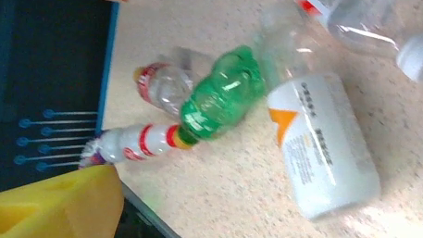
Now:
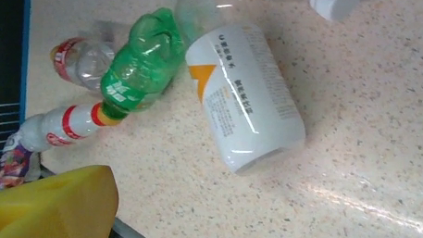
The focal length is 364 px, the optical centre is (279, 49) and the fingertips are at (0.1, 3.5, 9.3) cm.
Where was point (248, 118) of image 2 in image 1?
[327, 169]
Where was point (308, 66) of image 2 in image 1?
[386, 118]
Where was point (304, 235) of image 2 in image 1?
out of view
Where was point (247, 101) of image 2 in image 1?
[327, 152]
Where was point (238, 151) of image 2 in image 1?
[315, 200]
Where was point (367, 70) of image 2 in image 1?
out of view
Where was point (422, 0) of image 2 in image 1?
out of view
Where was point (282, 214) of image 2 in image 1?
out of view
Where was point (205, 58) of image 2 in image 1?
[287, 104]
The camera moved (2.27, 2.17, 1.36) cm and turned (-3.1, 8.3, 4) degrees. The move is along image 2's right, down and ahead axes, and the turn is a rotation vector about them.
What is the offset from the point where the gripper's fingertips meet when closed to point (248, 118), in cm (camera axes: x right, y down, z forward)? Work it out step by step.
Same point in image 1: (327, 169)
Lens distortion: small
Without the rotation = (327, 169) rotated by (3.1, -8.3, -4) degrees = (281, 145)
Shift in x = 281 - 248 = 33 px
Pixels from centre = 281 - 279 = 2 px
Depth = (focal length * move right - pixels from centre * move ahead) / shift = (364 * 2.27 - 2 * 1.36) / 33 = (826.28 - 2.72) / 33 = 823.56 / 33 = 25.0 cm
Right of the camera = (x - centre x) * depth / focal length = (248 - 279) * 25.0 / 364 = -2.1 cm
Down from the camera = (y - centre y) * depth / focal length = (118 - 49) * 25.0 / 364 = 4.7 cm
From the fingertips = (right, down, depth) - fingertips = (-2.1, 4.7, 25.0) - (0.1, 3.5, 9.3) = (-2.2, 1.2, 15.7) cm
Between the fingers? no
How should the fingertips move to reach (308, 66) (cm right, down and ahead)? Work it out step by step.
Same point in image 1: (386, 118)
Lens distortion: small
Without the rotation = (386, 118) rotated by (3.1, -8.3, -4) degrees = (334, 90)
Shift in x = 334 - 308 = 26 px
Pixels from centre = 334 - 279 = 55 px
Depth = (focal length * move right - pixels from centre * move ahead) / shift = (364 * 2.27 - 55 * 1.36) / 26 = (826.28 - 74.8) / 26 = 751.48 / 26 = 28.9 cm
Right of the camera = (x - centre x) * depth / focal length = (308 - 279) * 28.9 / 364 = 2.3 cm
Down from the camera = (y - centre y) * depth / focal length = (66 - 49) * 28.9 / 364 = 1.3 cm
From the fingertips = (right, down, depth) - fingertips = (2.3, 1.3, 28.9) - (0.1, 3.5, 9.3) = (2.2, -2.2, 19.6) cm
Between the fingers? no
